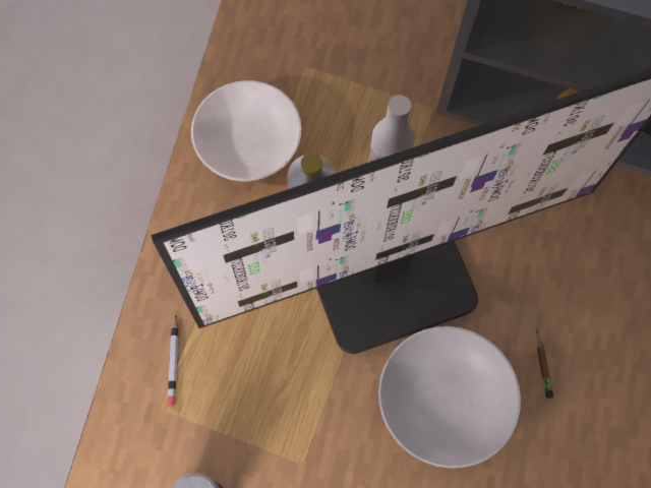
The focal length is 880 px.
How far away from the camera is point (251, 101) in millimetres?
1391

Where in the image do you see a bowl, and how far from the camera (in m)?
(449, 397), 1.255 m

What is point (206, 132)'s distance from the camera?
137.2 centimetres

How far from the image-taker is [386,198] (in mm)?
948

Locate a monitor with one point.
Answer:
[409,216]

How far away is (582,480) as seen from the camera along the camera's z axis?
1.225m

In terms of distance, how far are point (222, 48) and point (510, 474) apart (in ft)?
2.624

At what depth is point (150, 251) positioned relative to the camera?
1.325m

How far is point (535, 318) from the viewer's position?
4.260 feet

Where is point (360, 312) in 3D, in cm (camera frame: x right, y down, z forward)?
(5.1, 10.1, 128.7)

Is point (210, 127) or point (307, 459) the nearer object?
point (307, 459)

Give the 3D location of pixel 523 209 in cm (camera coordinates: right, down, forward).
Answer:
(26.5, -4.6, 118.6)

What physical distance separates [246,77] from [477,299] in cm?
51.3

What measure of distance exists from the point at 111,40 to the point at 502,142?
4.839ft

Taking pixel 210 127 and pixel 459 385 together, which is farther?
pixel 210 127

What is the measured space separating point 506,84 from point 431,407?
527 mm

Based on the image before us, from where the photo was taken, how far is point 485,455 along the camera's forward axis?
119.1cm

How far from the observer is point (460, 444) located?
1.227 meters

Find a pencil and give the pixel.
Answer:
(173, 363)
